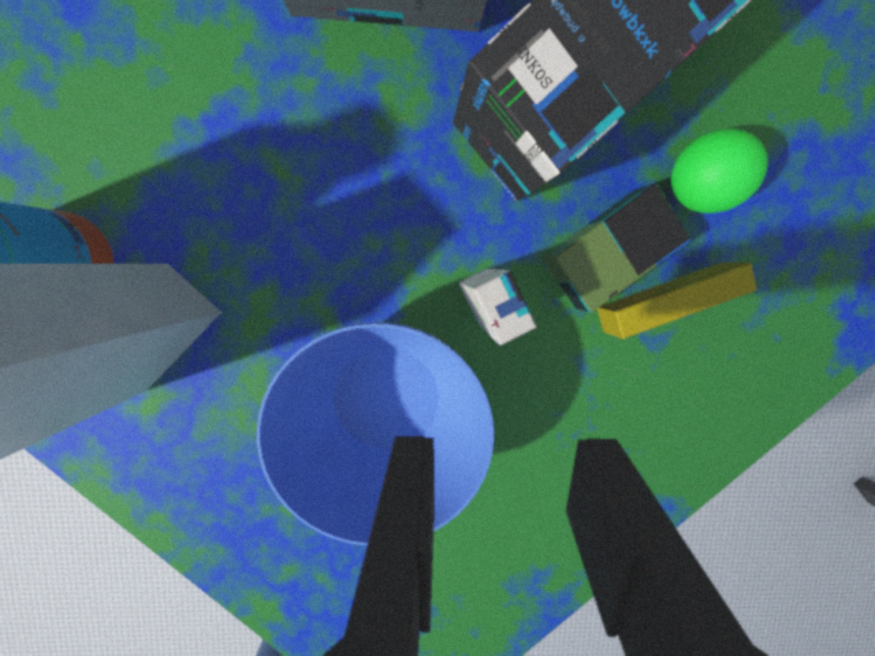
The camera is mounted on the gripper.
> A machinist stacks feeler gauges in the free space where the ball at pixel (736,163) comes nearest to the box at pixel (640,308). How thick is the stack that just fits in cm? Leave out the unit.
3.0
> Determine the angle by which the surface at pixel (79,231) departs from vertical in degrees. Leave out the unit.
1
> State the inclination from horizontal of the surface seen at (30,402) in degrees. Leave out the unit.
90
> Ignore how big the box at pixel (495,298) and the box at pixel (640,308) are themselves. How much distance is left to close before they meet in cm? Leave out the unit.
5.3
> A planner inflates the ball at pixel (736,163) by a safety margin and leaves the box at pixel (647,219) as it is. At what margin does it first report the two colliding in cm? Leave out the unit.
0.9
